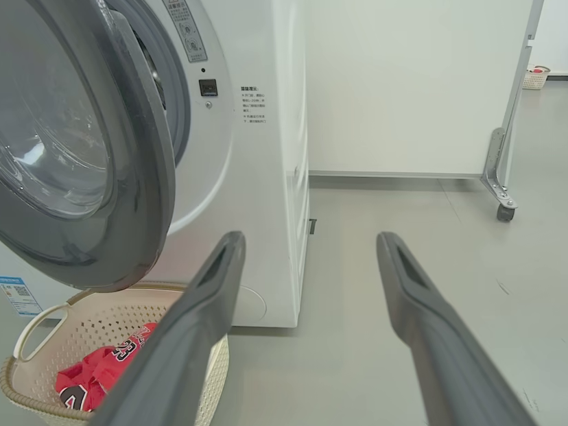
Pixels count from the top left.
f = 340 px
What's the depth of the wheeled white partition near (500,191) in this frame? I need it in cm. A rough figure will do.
98 cm

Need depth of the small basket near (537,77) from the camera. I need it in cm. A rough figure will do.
233 cm

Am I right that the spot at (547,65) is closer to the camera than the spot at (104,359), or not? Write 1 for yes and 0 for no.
0

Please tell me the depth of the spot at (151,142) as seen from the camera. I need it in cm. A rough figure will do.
28 cm

